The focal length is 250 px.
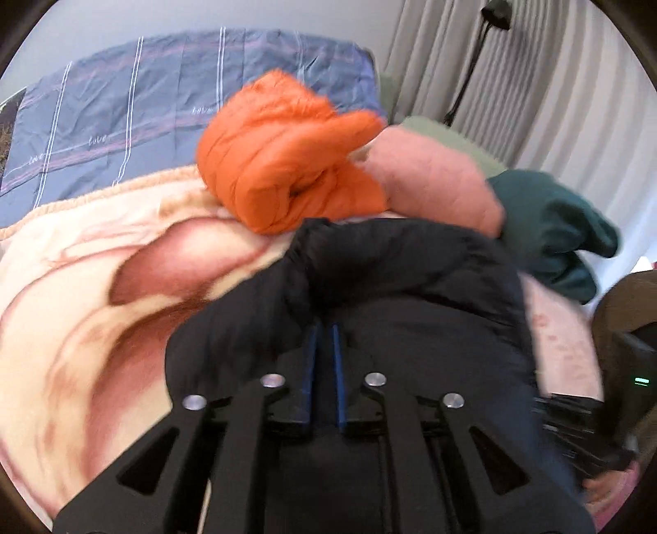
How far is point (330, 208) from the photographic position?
305 mm

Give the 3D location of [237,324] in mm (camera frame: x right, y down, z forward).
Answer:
(-40, 24, 106)

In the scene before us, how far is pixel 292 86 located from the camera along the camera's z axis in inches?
12.91

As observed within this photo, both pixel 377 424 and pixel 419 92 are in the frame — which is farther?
pixel 419 92

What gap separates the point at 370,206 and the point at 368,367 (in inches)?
11.58

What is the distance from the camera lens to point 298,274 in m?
0.126

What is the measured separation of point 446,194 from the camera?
0.390 metres

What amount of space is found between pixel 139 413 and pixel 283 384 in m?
0.144

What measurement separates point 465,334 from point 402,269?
0.047 metres

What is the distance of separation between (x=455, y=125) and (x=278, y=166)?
1.167 meters

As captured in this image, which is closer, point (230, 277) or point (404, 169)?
point (230, 277)

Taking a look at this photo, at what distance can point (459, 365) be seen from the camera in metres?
0.100

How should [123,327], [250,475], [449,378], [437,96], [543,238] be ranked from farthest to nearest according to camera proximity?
[437,96] → [543,238] → [123,327] → [449,378] → [250,475]

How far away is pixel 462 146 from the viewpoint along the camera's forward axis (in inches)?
32.93

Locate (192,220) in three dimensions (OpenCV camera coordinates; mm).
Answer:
(-170, -62, 287)

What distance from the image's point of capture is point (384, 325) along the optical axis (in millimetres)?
115

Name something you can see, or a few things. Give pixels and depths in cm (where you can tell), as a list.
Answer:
- pink quilted jacket [431,173]: 39.0 cm
- orange puffer [283,156]: 23.7 cm
- dark green garment [550,222]
- blue plaid sheet [122,115]
- black puffer jacket [410,279]: 12.2 cm
- brown garment [624,296]

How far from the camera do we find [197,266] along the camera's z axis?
0.741ft
